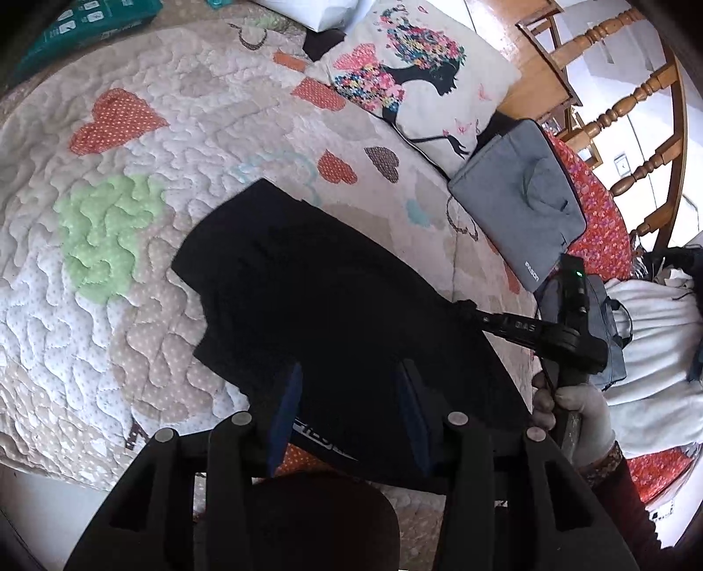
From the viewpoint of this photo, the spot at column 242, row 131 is 23.0 centimeters away.
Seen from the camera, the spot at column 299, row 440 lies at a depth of 16.0 centimeters.
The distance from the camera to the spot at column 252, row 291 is 16.9 centimeters.
